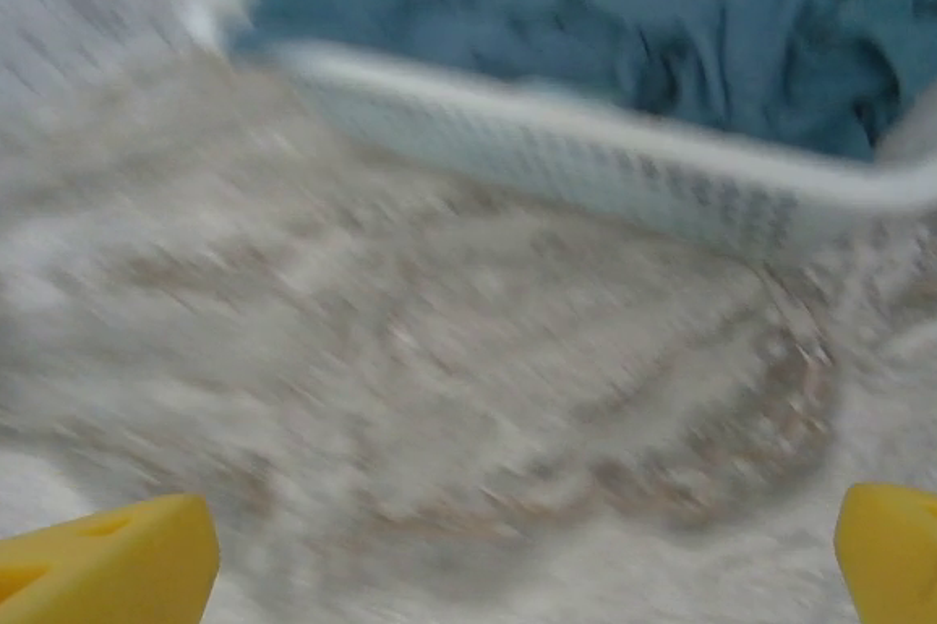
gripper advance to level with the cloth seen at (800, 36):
18.0 cm.
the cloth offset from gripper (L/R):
Right 10.4 cm.
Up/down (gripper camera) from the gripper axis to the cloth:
Up.
